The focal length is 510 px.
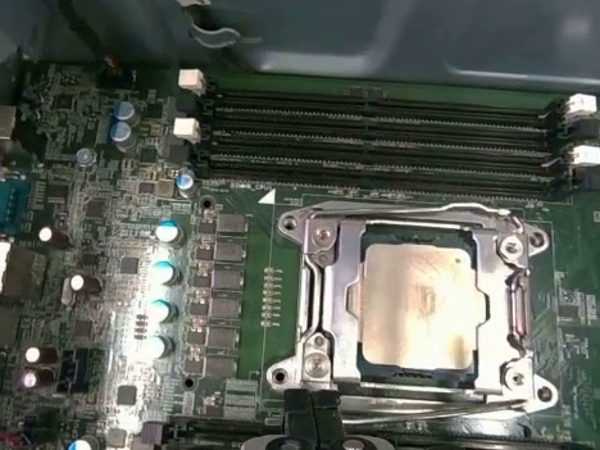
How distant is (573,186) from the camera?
19.1 centimetres

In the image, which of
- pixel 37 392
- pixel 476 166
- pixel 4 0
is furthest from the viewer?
pixel 476 166

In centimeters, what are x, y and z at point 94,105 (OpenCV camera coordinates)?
(-8.3, -4.8, 20.1)

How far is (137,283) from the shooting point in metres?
0.186

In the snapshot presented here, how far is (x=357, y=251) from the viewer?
185 millimetres

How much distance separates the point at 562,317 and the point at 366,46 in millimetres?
125

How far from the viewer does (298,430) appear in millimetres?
131

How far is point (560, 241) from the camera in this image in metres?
0.197

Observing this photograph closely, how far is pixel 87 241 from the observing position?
188 millimetres

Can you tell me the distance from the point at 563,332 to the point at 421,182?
0.075m

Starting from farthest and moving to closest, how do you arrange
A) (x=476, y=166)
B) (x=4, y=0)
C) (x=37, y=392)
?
(x=476, y=166), (x=37, y=392), (x=4, y=0)

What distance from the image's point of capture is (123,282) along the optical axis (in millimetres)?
186

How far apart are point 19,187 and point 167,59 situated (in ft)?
0.251

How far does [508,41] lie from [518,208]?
0.062 meters

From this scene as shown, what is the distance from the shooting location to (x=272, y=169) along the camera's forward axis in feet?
0.643

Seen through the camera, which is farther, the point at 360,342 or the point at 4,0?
the point at 360,342

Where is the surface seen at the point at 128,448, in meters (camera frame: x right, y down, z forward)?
(-0.059, 0.077, 0.173)

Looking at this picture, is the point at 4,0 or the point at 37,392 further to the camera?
the point at 37,392

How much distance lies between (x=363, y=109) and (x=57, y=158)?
0.122 metres

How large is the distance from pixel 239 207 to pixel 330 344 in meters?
0.061

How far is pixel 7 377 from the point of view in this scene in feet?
0.567

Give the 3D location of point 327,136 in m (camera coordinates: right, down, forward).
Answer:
(0.011, -0.035, 0.200)
